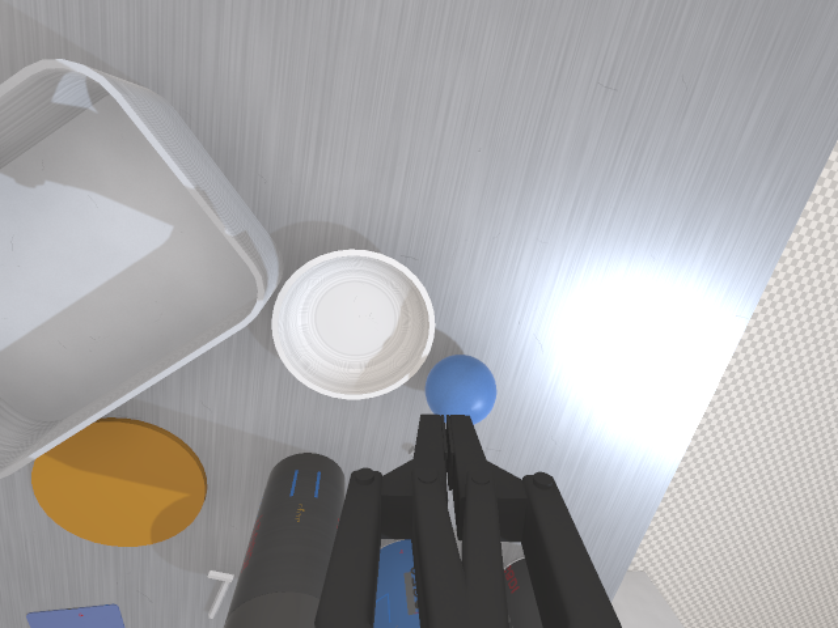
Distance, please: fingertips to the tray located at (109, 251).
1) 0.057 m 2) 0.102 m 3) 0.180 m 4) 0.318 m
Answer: 3
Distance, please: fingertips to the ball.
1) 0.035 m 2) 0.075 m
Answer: 2
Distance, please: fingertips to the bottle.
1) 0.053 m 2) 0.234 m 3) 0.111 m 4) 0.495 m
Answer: 3
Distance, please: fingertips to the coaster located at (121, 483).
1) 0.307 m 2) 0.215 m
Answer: 2
